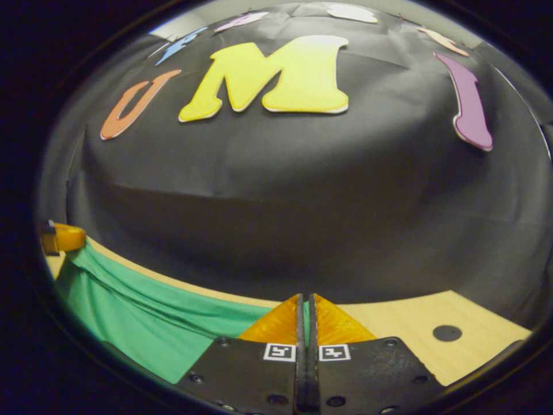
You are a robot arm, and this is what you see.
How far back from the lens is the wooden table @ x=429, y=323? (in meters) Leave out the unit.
0.155

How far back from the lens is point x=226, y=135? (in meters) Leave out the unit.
0.287

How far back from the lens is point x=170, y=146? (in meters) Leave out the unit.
0.305

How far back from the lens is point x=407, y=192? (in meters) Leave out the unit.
0.234

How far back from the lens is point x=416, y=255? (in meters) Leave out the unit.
0.243

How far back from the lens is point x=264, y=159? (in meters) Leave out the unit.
0.272

